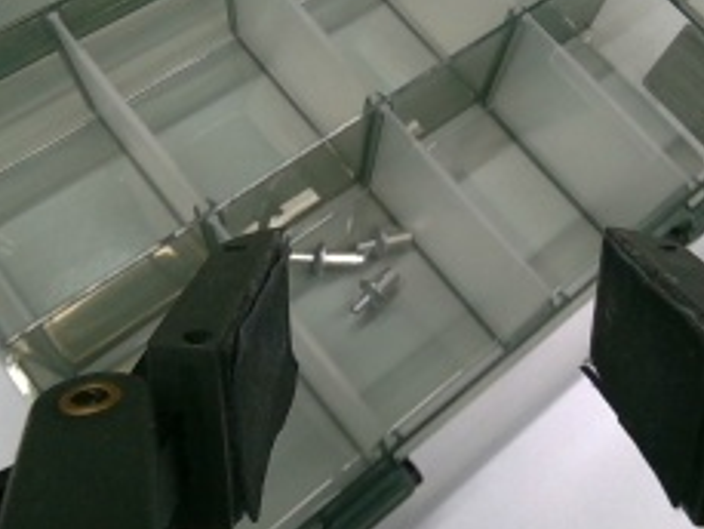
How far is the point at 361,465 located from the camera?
0.130 metres

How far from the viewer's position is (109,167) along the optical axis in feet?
0.632

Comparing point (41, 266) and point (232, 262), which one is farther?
point (41, 266)

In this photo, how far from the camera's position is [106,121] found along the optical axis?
19.3cm

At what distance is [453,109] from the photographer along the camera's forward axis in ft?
0.644

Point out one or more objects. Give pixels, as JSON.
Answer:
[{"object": "smoky transparent compartment box", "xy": [259, 146]}]

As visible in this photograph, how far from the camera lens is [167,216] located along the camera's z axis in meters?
0.189

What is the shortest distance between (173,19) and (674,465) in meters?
0.181

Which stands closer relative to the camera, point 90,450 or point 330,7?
point 90,450

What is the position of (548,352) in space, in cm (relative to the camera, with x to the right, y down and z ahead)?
(5.6, 2.5, 18.4)

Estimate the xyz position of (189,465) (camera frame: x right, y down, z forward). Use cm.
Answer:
(-1.9, 2.3, 7.7)

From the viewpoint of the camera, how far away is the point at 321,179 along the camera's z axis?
173 mm

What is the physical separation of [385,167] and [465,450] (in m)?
0.077

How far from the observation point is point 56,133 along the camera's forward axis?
195 mm

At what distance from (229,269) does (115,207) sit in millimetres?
108

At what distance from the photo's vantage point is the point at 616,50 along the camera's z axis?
214 millimetres

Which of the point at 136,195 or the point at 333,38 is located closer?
the point at 136,195

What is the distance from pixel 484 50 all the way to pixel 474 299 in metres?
0.066
